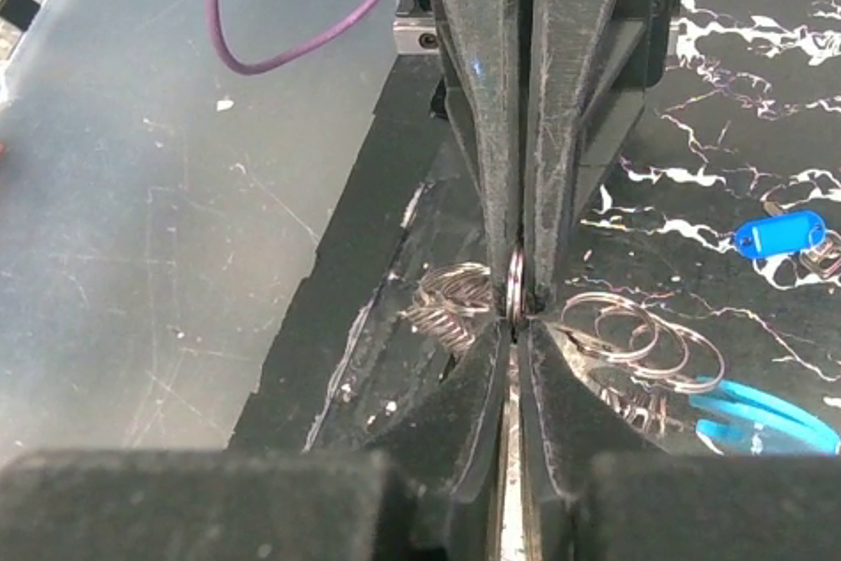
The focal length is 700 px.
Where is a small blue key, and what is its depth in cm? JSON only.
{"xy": [794, 232], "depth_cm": 38.9}
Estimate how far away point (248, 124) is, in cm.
52.0
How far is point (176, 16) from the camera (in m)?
0.577
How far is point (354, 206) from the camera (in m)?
0.473
